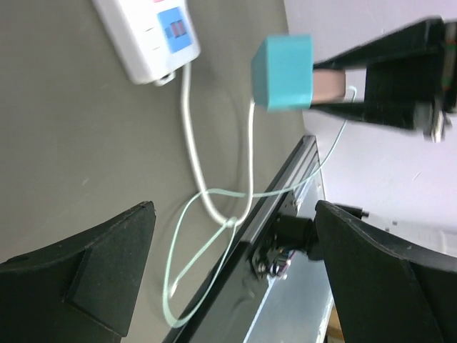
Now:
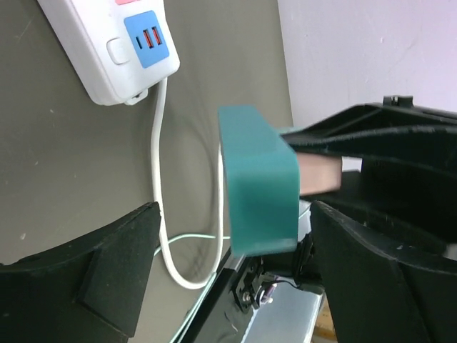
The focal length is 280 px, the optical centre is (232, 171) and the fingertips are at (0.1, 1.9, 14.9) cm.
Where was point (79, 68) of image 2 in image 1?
[124, 54]
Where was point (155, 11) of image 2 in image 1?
[181, 7]
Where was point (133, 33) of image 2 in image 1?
[164, 25]
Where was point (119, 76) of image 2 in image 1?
[153, 58]
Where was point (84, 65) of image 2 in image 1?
[128, 51]
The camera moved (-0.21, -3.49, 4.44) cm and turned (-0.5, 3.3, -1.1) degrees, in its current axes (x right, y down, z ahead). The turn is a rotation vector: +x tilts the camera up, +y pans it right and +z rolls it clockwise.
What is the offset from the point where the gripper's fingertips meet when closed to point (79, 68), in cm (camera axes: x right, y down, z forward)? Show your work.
Match in image 1: (124, 54)
Lens distortion: small
Without the rotation = (124, 54) rotated by (0.5, -3.3, 1.1) degrees = (107, 46)
Shift in x = 107 - 79 = 28 px
Pixels from centre = 107 - 232 = -125 px
Depth = (focal length · move right - pixels from centre · move ahead) / shift = (280 · (-0.21) - (-125) · 4.44) / 28 = (-58.8 - (-555)) / 28 = 496.2 / 28 = 17.7 cm
Right of the camera ≈ -9.8 cm
Down from the camera ≈ -6.6 cm
Offset = (right, down, depth) - fingertips = (-9.8, -6.6, 17.7) - (0.1, 1.9, 14.9) = (-9.9, -8.5, 2.8) cm
Is that point where the fingertips would close? no
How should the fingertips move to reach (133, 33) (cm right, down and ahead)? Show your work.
Match in image 1: (164, 25)
Lens distortion: small
Without the rotation = (164, 25) rotated by (0.5, -3.3, 1.1) degrees = (149, 18)
Shift in x = 149 - 133 = 16 px
Pixels from centre = 149 - 232 = -83 px
Depth = (focal length · move right - pixels from centre · move ahead) / shift = (280 · (-0.21) - (-83) · 4.44) / 16 = (-58.8 - (-368.52)) / 16 = 309.72 / 16 = 19.4 cm
Right of the camera = (x - centre x) · depth / focal length = (133 - 232) · 19.4 / 280 = -6.9 cm
Down from the camera = (y - centre y) · depth / focal length = (33 - 171) · 19.4 / 280 = -9.6 cm
Offset = (right, down, depth) - fingertips = (-6.9, -9.6, 19.4) - (0.1, 1.9, 14.9) = (-7.0, -11.5, 4.5) cm
Is that point where the fingertips would close? no
